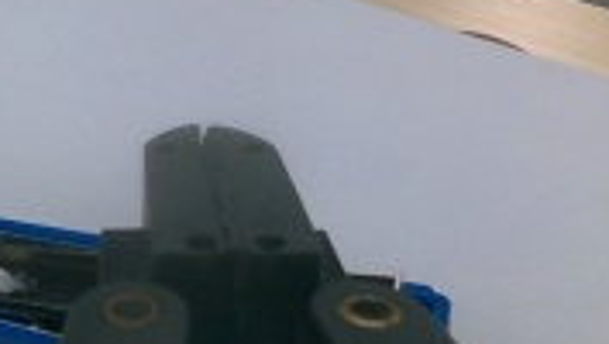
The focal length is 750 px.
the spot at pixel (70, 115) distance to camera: 0.21 m.
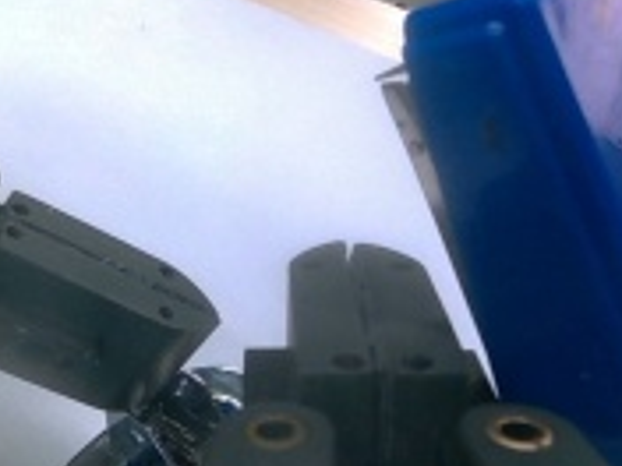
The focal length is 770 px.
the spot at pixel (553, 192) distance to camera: 0.07 m.
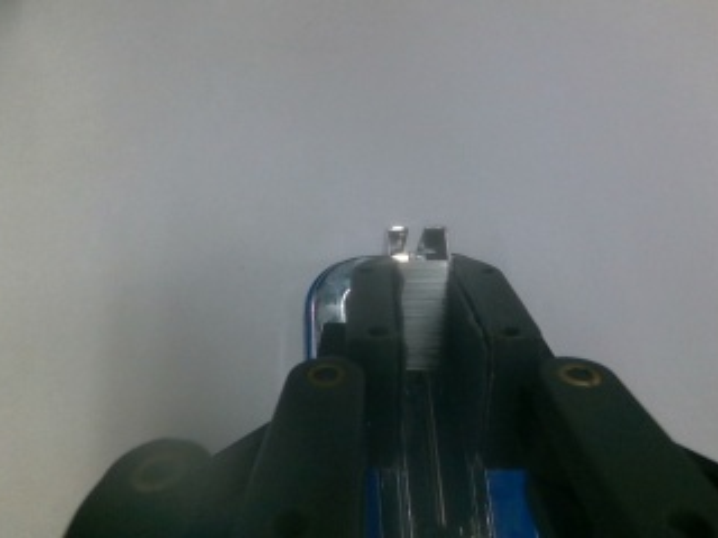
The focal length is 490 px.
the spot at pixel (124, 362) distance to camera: 0.14 m.
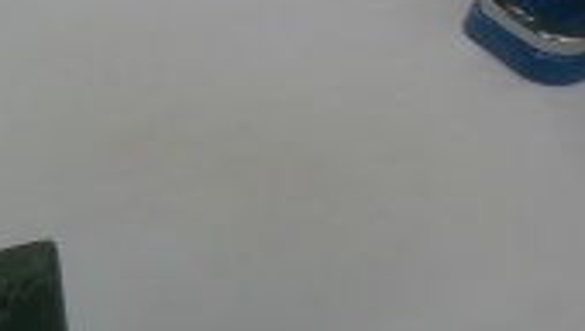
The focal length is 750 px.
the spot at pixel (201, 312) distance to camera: 0.19 m.
